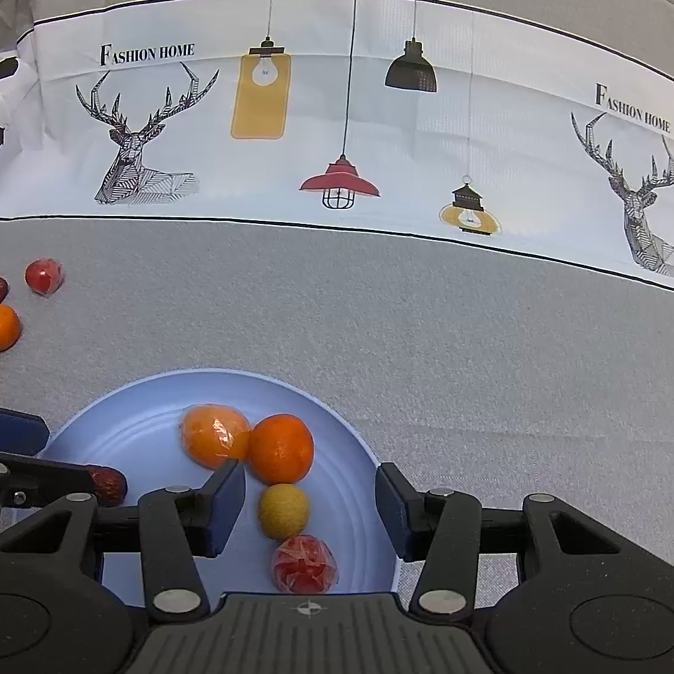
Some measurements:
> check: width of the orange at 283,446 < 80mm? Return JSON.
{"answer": true}
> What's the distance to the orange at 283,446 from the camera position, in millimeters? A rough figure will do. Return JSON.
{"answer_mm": 228}
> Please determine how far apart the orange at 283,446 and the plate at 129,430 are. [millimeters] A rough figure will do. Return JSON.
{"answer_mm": 98}
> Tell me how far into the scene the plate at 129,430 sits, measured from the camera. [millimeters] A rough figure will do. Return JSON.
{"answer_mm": 253}
